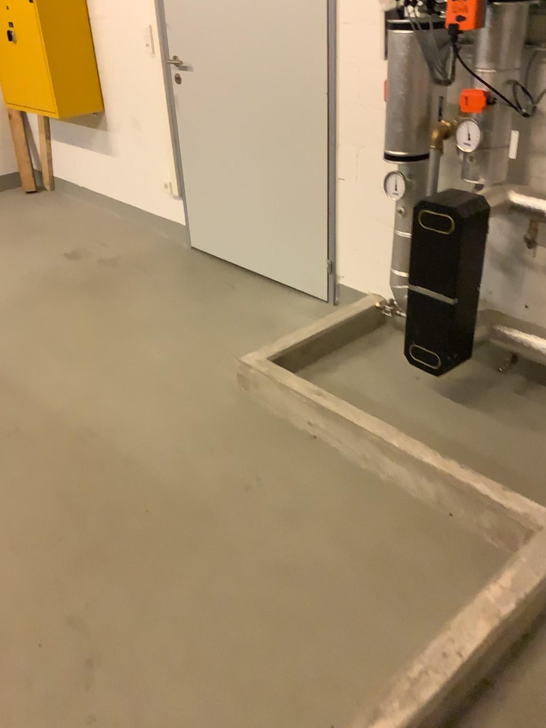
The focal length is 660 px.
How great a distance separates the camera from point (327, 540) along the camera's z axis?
1.89 meters

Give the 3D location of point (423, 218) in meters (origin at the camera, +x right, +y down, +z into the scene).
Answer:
(0.47, -0.45, 2.04)

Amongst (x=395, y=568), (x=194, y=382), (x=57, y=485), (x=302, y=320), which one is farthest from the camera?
(x=302, y=320)

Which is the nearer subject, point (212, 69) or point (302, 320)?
point (302, 320)

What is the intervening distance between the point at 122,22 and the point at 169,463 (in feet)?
8.68

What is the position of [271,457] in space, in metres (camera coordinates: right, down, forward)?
(0.00, 0.31, 2.23)

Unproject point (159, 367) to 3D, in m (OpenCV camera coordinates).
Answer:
(-0.47, 0.01, 2.75)

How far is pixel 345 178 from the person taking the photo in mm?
2801

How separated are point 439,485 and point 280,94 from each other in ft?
6.17

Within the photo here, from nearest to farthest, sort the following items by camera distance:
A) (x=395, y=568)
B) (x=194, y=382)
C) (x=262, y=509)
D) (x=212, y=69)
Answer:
(x=395, y=568) < (x=262, y=509) < (x=194, y=382) < (x=212, y=69)

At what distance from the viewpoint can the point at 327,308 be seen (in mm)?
3119

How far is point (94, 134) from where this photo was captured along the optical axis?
14.5 ft

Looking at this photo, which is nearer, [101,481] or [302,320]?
[101,481]

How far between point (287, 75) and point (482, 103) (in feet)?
3.62

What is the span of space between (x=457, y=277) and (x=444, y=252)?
0.31 feet

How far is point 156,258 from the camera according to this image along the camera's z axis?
381cm

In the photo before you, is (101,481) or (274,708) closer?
(274,708)

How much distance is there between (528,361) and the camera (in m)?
2.45

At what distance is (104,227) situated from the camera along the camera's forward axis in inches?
169

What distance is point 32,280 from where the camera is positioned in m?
3.64

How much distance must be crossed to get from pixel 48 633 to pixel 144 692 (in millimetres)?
315

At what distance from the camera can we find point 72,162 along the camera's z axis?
15.8 feet

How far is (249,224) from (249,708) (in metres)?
2.46
